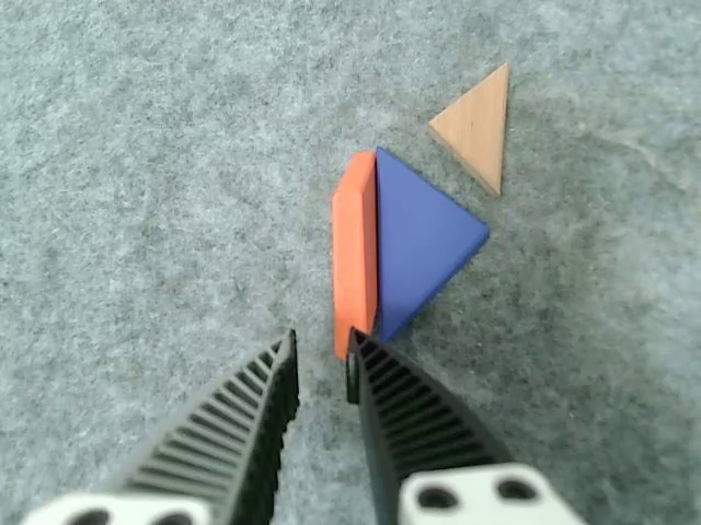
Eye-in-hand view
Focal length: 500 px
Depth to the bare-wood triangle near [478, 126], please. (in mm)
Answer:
Its depth is about 151 mm.
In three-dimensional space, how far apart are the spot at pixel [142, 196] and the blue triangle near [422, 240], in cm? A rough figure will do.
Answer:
Roughly 10 cm.
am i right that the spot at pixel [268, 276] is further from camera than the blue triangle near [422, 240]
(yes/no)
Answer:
Yes
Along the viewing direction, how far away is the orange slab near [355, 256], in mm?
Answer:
The orange slab near [355, 256] sits about 136 mm away.
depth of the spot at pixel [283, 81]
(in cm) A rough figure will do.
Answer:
Somewhere near 18 cm.
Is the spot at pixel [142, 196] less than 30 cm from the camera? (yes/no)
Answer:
Yes
